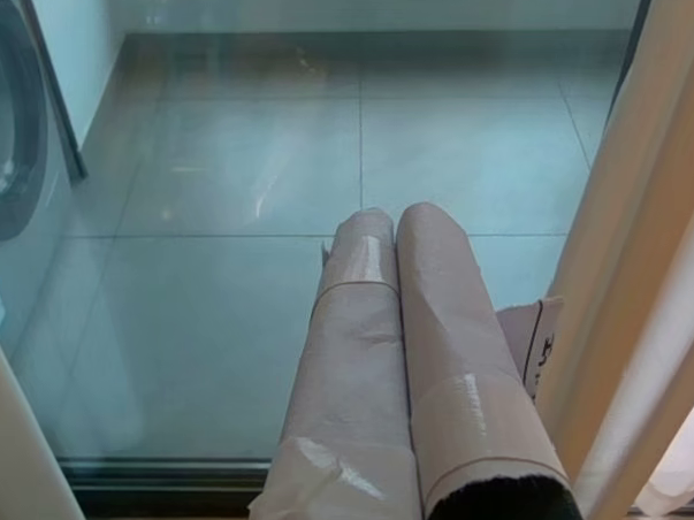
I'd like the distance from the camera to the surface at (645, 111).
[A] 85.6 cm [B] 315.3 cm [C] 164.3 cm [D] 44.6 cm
[D] 44.6 cm

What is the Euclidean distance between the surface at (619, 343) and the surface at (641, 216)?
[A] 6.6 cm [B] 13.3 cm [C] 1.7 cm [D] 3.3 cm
[B] 13.3 cm

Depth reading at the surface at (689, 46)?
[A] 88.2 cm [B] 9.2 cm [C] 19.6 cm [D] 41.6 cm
[D] 41.6 cm

